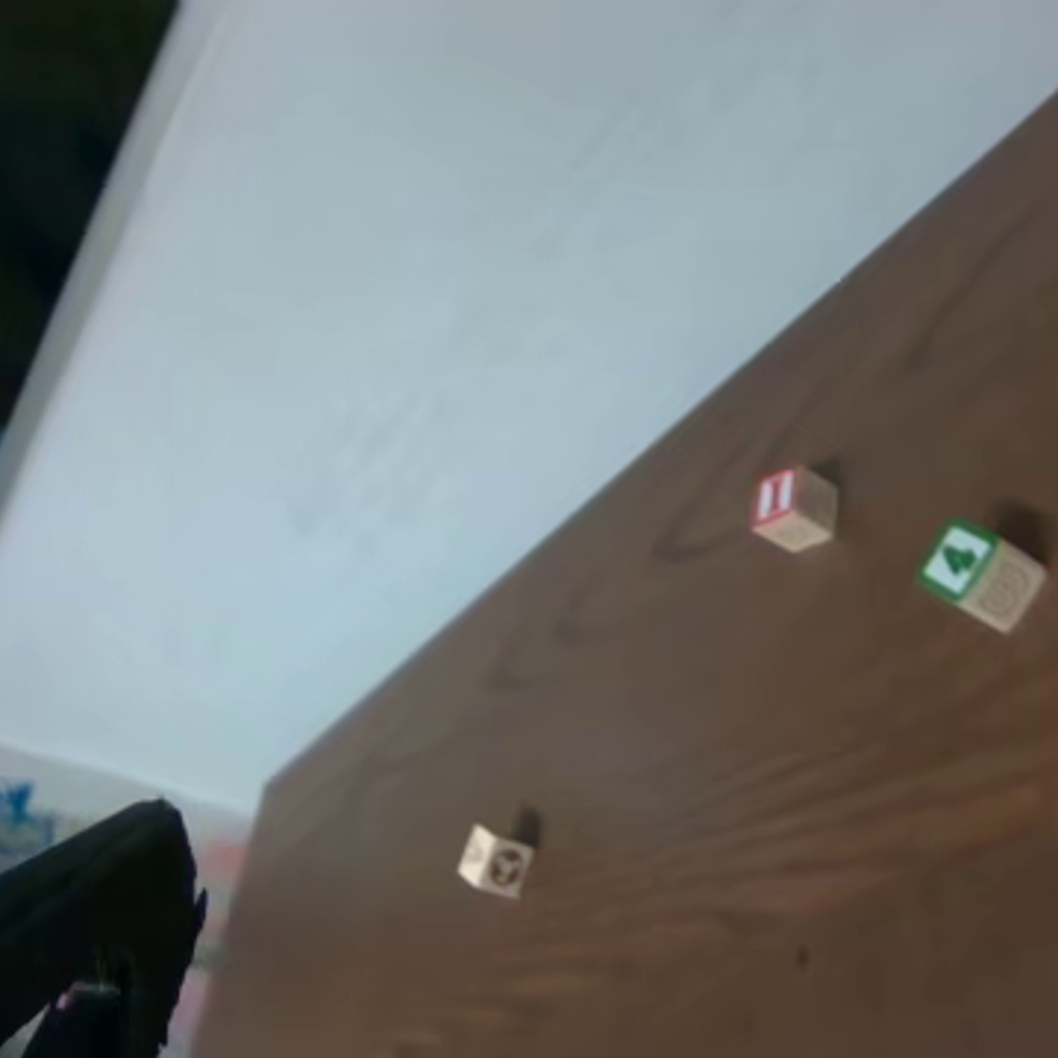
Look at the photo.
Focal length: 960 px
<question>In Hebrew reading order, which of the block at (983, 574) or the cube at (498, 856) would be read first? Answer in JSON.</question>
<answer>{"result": "the block"}</answer>
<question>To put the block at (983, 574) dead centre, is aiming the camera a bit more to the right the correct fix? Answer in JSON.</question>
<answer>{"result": "yes"}</answer>
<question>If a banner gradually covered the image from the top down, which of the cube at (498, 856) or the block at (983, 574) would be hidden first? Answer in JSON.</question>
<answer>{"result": "the block"}</answer>
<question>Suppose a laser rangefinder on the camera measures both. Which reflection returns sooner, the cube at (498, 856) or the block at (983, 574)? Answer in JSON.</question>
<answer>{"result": "the block"}</answer>
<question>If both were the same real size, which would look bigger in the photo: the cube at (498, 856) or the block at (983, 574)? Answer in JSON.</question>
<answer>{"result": "the block"}</answer>
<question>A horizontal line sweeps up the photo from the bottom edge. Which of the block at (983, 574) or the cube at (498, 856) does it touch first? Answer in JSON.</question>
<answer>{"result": "the cube"}</answer>
